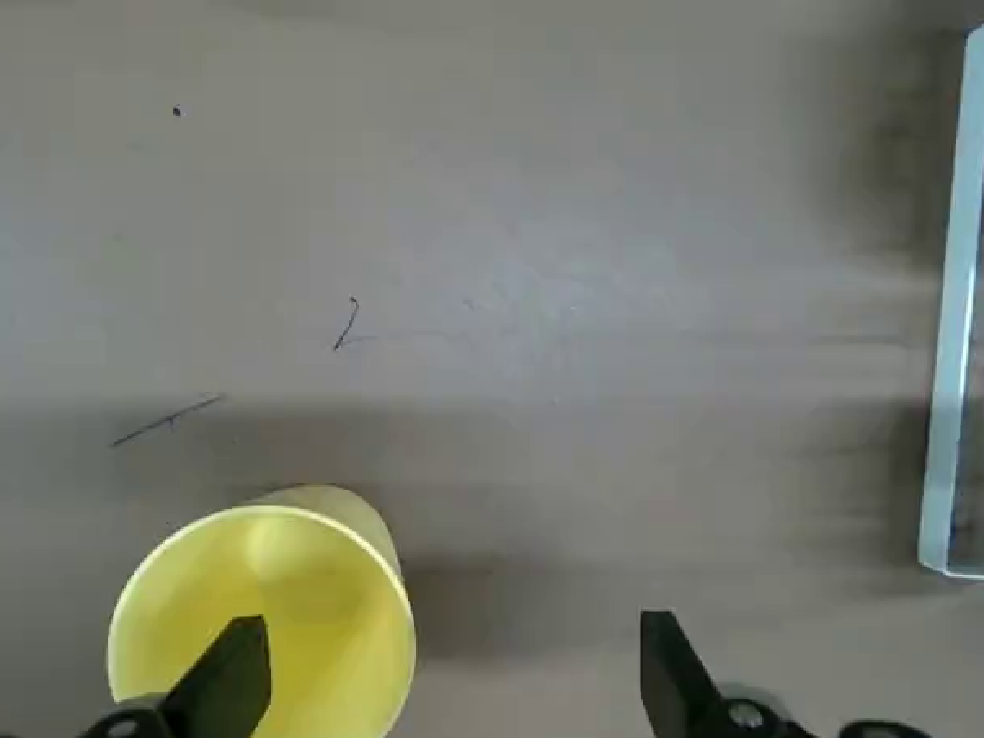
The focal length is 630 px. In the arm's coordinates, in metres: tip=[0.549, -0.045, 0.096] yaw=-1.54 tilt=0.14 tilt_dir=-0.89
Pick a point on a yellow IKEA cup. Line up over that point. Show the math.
Yellow IKEA cup: pixel (302, 559)
Where the gripper would land: (448, 528)
Gap right in the image ≈ -0.055 m
Gap up in the image ≈ -0.009 m
Image right, in the arm's axes = (cos(yaw), sin(yaw)) = (cos(-1.54), sin(-1.54)) = (0.031, -1.000)
Image up, in the arm's axes = (-sin(yaw), cos(yaw)) = (1.000, 0.031)
Move = gap right · image right + gap up · image up = -0.055 · (0.031, -1.000) + (-0.009) · (1.000, 0.031) = (-0.011, 0.055) m
New position = tip + move = (0.549, -0.045) + (-0.011, 0.055) = (0.538, 0.010) m
Length of the move = √((-0.011)² + 0.055²) = 0.056 m
Lined up before the move (within 0.02 m)? 0.056 ≥ 0.02, so no
